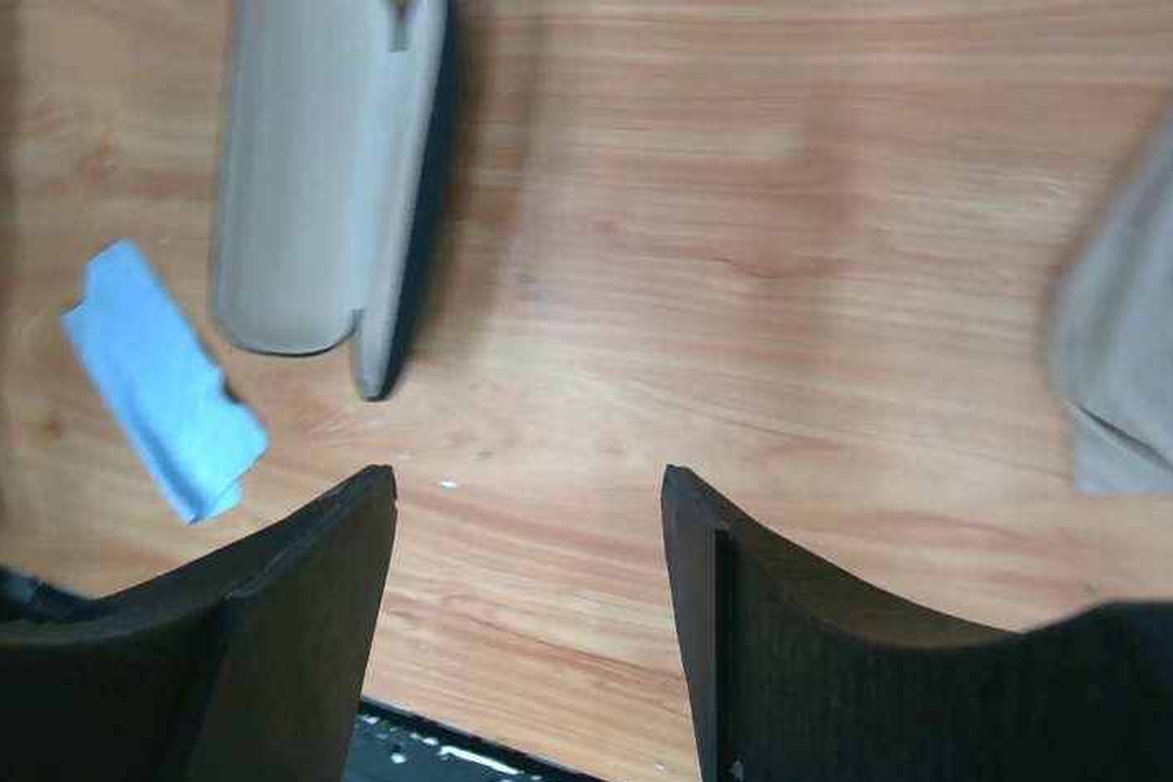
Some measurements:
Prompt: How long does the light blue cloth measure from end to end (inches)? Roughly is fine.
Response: 6

